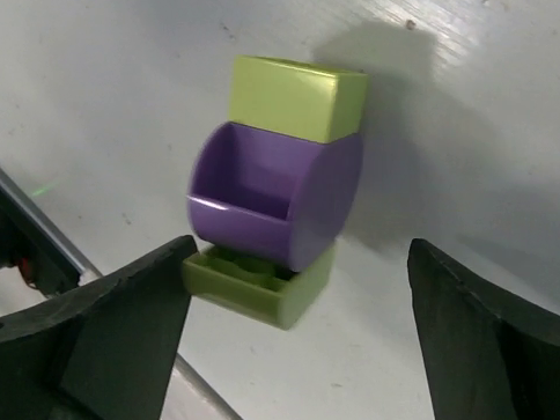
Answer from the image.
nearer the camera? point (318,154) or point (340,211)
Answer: point (318,154)
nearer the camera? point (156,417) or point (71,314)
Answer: point (71,314)
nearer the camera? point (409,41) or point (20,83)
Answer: point (409,41)
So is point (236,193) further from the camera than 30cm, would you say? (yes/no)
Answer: no
